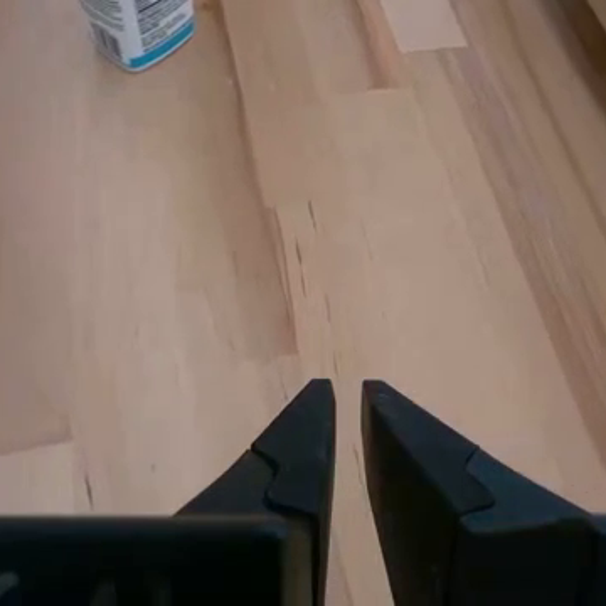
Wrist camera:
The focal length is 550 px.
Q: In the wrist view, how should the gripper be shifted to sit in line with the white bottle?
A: 0.089 m left, 0.091 m up
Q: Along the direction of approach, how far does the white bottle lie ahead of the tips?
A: 0.200 m
